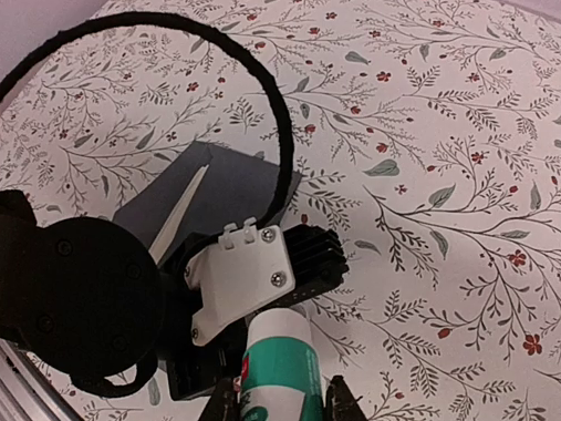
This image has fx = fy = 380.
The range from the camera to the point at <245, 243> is 20.0 cm.
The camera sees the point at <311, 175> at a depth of 36.0 cm.
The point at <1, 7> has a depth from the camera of 50.0 cm.
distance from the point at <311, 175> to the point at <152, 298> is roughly 25.0 cm
